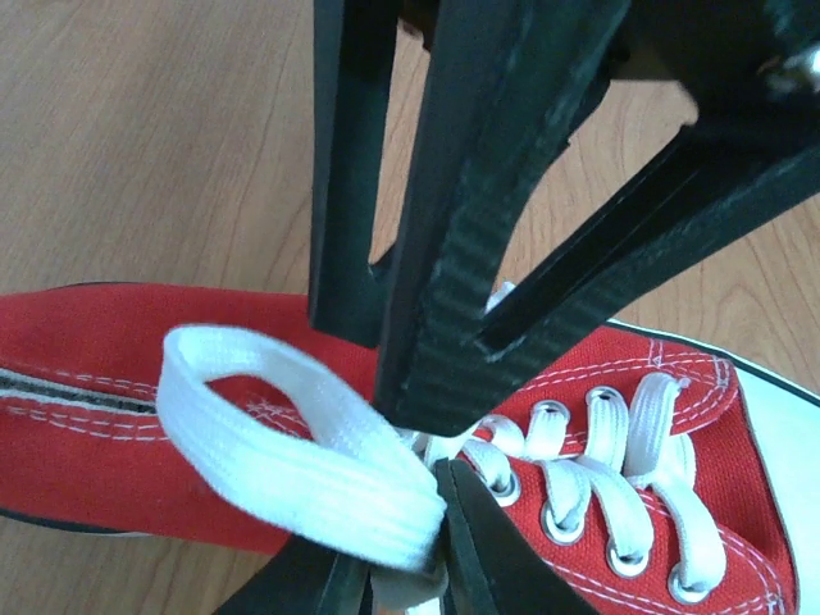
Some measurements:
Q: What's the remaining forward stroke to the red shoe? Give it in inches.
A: About 0.7in along the axis.
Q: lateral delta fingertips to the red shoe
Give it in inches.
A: Should be 1.5in right.
